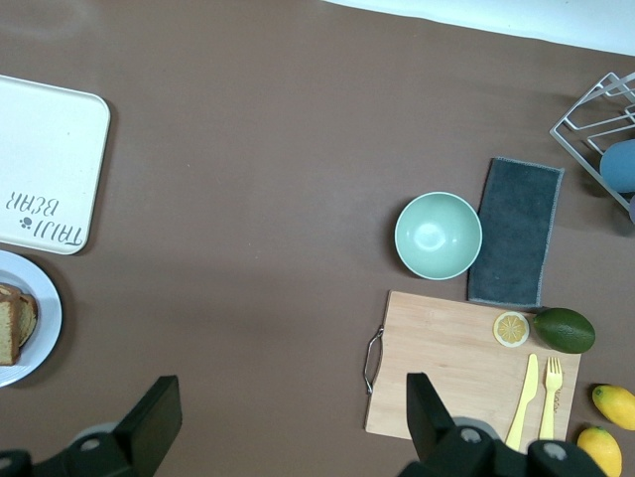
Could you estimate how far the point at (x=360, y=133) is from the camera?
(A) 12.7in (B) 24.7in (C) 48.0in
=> B
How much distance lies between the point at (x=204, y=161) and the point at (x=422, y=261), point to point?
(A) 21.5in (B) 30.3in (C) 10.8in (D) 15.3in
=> D
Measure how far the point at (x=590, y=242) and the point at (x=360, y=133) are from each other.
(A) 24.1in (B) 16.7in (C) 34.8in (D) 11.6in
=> B
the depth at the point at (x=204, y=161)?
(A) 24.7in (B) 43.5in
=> A
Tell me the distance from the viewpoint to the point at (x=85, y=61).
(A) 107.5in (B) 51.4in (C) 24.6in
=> C
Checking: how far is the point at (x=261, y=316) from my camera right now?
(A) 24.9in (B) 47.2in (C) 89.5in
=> A
